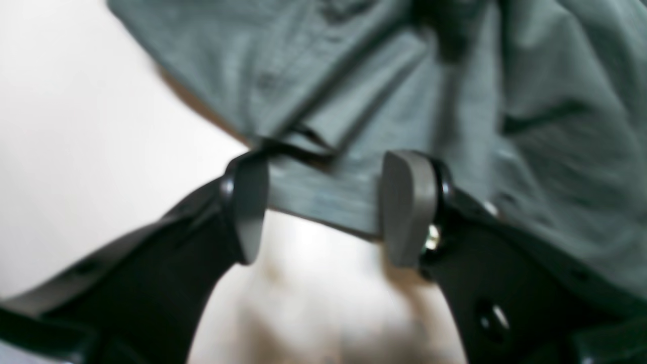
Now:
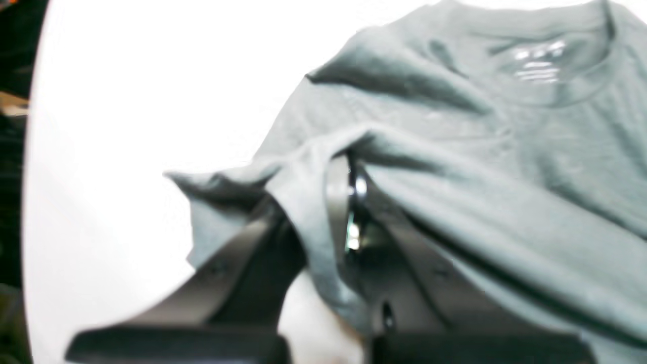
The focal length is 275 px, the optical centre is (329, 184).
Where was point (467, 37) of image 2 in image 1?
out of view
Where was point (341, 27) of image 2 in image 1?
out of view
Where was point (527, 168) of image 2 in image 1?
out of view
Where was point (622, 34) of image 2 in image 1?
out of view
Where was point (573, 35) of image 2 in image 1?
out of view
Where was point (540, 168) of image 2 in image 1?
out of view
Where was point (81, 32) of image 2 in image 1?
out of view
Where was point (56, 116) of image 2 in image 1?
out of view
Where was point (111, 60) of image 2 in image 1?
out of view
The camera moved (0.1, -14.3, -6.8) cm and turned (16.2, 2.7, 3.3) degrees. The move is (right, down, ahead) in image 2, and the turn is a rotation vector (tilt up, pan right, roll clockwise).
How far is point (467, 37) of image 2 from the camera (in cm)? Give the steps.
Match in image 1: out of view, so can't triangulate
Depth ≈ 21.2 cm
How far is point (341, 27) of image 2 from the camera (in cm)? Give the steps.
Match in image 1: out of view, so can't triangulate
Depth ≈ 25.0 cm
